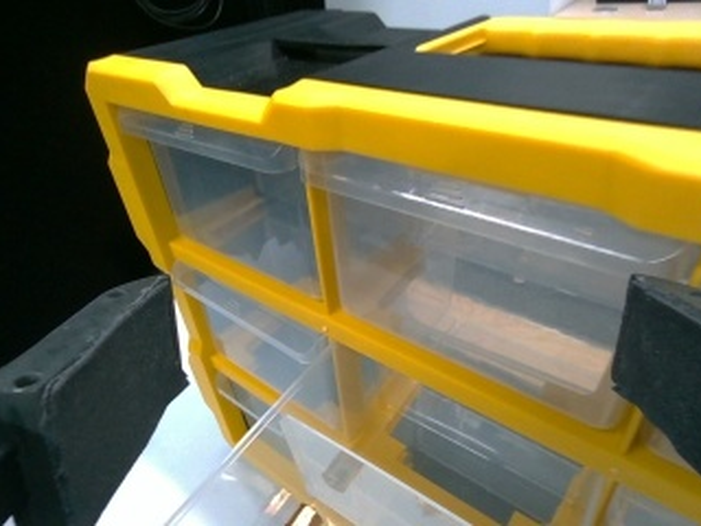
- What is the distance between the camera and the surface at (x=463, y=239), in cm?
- Approx. 15 cm.
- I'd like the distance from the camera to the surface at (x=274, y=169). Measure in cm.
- Approx. 17 cm.
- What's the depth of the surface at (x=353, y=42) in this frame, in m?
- Approx. 0.21 m.
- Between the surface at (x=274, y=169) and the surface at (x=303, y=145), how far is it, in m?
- Approx. 0.02 m.
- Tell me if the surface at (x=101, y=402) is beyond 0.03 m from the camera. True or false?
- True.
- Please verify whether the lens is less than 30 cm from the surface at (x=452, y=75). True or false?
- True.
